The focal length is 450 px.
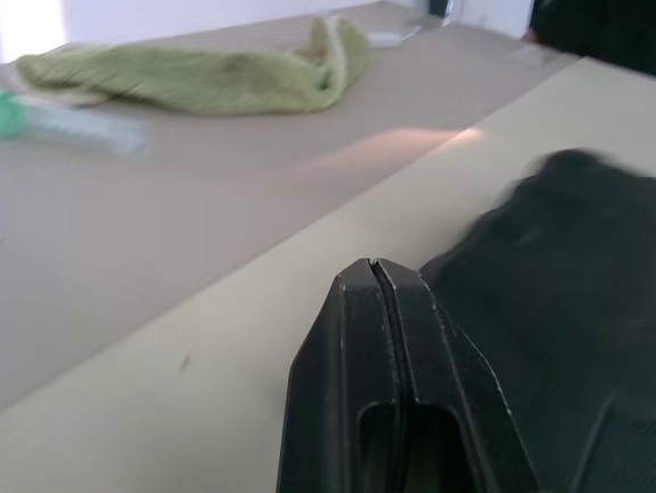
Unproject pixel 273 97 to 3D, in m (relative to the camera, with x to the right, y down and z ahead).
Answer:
(-0.042, -0.117, 0.356)

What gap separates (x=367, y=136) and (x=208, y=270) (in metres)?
0.179

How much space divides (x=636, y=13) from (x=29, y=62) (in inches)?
38.01

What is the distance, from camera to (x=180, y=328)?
0.190 m

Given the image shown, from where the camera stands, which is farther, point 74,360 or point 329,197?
point 329,197

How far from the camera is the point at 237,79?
1.163 ft

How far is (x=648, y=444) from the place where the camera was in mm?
135

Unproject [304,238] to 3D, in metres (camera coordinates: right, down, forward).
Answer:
(-0.012, -0.004, 0.238)

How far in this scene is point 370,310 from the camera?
69 millimetres

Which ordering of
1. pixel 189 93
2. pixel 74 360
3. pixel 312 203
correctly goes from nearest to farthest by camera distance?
pixel 74 360
pixel 312 203
pixel 189 93

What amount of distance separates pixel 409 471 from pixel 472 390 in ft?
0.047

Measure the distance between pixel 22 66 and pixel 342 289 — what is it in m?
0.415

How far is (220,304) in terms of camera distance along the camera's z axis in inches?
7.82

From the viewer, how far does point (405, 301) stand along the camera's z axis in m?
0.071

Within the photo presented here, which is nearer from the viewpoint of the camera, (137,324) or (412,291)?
(412,291)

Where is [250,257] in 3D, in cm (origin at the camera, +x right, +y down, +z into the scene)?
(-3.7, 0.6, 22.2)

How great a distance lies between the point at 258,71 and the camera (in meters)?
0.360

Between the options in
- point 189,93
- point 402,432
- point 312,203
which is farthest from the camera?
point 189,93

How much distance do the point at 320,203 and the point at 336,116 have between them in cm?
12.4

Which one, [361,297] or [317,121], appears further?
[317,121]

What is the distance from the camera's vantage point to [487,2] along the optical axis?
87.2 centimetres

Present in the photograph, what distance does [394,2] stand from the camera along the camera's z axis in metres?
0.766

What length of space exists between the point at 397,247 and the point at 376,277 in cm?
15.9
